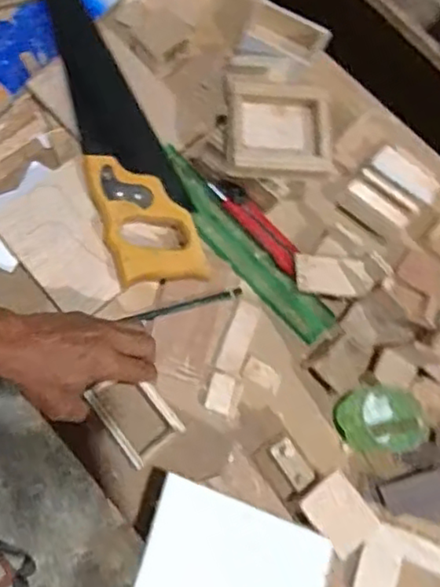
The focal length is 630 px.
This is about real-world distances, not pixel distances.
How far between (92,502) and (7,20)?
1.001 m

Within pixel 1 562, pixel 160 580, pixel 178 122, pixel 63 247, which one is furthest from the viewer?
pixel 1 562

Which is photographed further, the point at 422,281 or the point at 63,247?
the point at 422,281

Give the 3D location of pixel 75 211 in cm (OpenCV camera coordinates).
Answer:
(-14.6, -8.2, 62.1)

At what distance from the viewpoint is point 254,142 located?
0.630 metres

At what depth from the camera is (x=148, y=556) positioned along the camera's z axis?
49.3cm

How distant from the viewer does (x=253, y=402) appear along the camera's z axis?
26.06 inches

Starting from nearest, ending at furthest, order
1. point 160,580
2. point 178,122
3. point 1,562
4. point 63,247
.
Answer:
1. point 160,580
2. point 63,247
3. point 178,122
4. point 1,562

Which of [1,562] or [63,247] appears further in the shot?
[1,562]

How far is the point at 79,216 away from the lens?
2.042 ft

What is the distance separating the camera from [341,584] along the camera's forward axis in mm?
649

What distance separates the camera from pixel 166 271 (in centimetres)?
62.4

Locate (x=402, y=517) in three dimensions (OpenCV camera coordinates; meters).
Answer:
(0.164, 0.203, 0.667)

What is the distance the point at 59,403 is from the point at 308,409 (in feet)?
0.839

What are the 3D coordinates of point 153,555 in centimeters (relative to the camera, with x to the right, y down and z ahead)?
(-5.2, 18.8, 49.4)

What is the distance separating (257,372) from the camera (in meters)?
0.668

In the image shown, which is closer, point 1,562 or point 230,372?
point 230,372

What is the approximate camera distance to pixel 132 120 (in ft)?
2.618

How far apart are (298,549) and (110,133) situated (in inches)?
20.64

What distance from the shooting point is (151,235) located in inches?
25.64

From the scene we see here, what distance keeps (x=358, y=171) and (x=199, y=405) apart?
1.012 ft

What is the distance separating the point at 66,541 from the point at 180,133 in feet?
3.135

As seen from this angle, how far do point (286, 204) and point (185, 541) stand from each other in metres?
0.373
